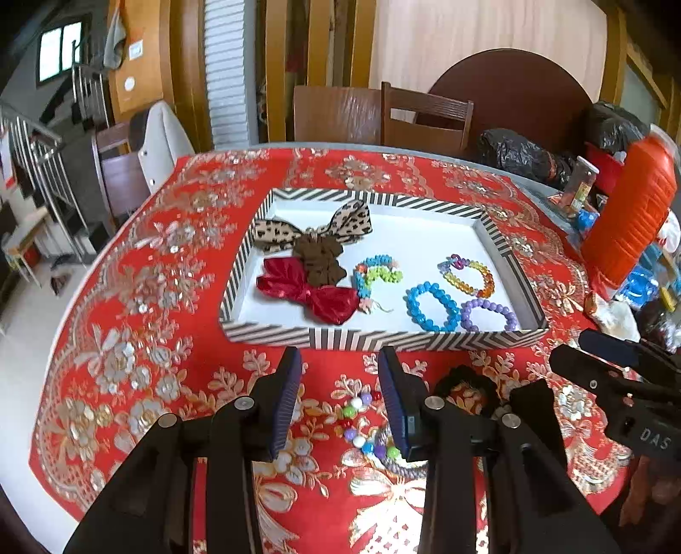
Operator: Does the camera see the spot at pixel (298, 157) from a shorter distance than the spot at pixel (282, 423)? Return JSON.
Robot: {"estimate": false}
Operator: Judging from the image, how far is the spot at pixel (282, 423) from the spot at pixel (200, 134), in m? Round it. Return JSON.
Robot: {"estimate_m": 1.30}
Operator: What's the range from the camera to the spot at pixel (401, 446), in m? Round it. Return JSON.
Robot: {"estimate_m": 0.07}
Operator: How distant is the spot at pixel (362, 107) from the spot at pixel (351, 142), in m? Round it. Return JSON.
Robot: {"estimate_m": 0.16}
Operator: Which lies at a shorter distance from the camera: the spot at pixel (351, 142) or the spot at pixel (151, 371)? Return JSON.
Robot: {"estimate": "spot at pixel (151, 371)"}
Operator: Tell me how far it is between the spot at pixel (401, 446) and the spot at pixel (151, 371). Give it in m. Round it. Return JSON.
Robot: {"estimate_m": 0.24}
